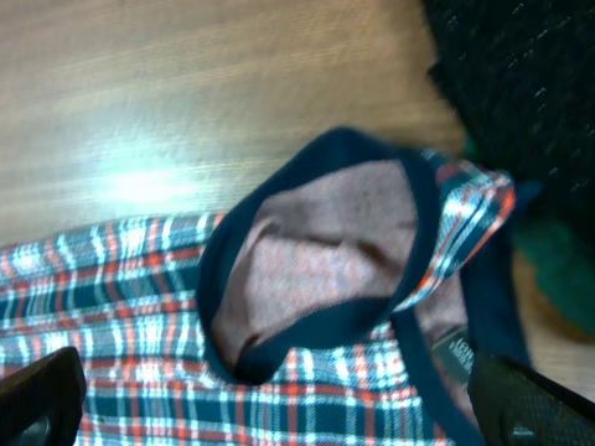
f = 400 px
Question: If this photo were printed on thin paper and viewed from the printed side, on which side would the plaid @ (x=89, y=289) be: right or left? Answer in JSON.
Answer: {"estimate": "left"}

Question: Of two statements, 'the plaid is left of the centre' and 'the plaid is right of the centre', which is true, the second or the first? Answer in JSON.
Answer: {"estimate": "the first"}

